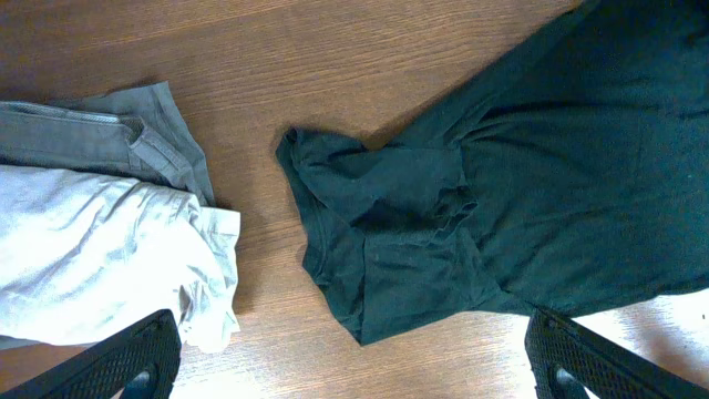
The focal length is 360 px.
left or right of the jaws: the cloth at pixel (525, 205)
=> right
How much further along its pointing direction must the tool tip go to reach the level of the cloth at pixel (525, 205)? Answer in inches. Leave out the unit.
=> 11.4
